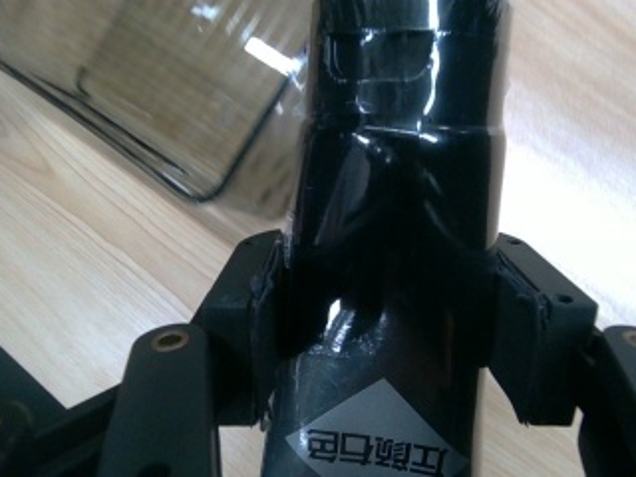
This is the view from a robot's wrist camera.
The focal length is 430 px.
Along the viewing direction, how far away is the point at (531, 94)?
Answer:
194mm
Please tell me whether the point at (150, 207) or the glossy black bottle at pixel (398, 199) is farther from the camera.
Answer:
the point at (150, 207)
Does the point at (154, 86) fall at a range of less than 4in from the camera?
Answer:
no
